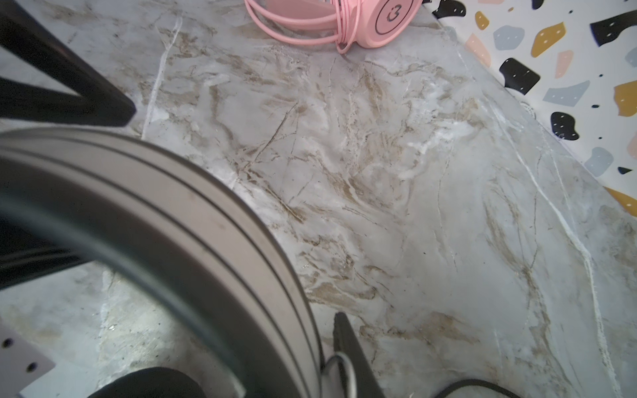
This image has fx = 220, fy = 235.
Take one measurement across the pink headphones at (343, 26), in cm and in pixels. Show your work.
Physical size ≈ 19.5 cm
Edges: (259, 26), (406, 26)
Size in the image = 406 - 259 = 147 px
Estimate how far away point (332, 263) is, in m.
0.225
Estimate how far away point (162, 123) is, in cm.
23.7
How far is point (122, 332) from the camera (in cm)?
18.2
